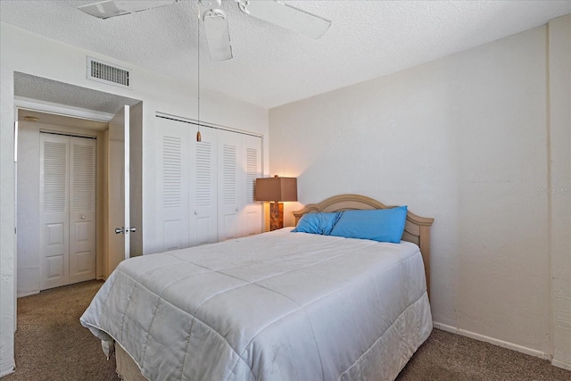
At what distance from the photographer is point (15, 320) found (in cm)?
250

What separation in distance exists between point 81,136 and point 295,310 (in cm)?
411

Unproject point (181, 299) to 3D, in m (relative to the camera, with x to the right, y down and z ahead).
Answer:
(-0.47, 0.49, 1.28)

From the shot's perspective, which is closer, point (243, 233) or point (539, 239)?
point (539, 239)

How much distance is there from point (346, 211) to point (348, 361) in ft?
5.65

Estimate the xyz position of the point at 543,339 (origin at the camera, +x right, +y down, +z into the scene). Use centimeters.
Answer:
(184, 106, 200)

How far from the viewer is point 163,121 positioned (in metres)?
2.94

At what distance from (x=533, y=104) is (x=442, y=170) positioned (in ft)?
2.46

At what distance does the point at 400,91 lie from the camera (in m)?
2.73

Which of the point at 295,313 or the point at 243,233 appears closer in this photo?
the point at 295,313

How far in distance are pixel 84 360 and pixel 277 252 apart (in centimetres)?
161

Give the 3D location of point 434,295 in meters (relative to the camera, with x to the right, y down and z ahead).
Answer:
(1.32, 0.93, 2.49)

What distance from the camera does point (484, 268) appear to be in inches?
88.6

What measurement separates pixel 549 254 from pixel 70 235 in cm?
505

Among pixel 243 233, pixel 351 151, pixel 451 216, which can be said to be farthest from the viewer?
pixel 243 233

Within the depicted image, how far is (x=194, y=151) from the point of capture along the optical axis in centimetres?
318

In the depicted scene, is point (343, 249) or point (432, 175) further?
point (432, 175)

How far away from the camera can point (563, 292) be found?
190cm

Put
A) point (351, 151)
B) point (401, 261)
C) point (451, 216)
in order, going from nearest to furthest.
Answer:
point (401, 261)
point (451, 216)
point (351, 151)

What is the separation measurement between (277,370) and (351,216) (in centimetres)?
191

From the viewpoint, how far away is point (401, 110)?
272cm

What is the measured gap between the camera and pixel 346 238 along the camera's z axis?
256 centimetres

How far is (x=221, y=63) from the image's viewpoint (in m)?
2.60
